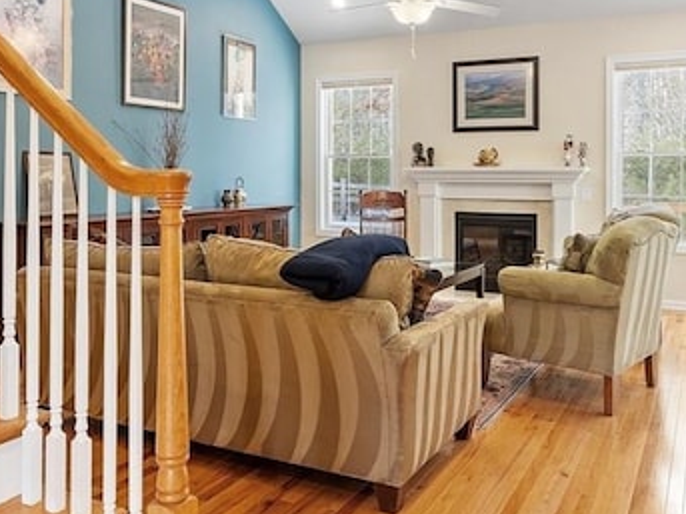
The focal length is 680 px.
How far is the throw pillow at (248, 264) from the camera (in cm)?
273.6
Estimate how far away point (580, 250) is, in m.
3.643
